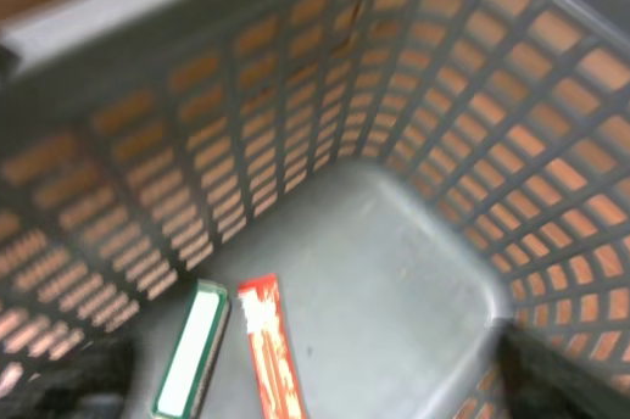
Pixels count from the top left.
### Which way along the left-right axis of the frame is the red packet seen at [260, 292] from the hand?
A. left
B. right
A

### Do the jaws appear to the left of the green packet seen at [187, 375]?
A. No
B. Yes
A

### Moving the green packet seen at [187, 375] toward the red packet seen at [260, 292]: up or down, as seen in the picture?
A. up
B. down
A

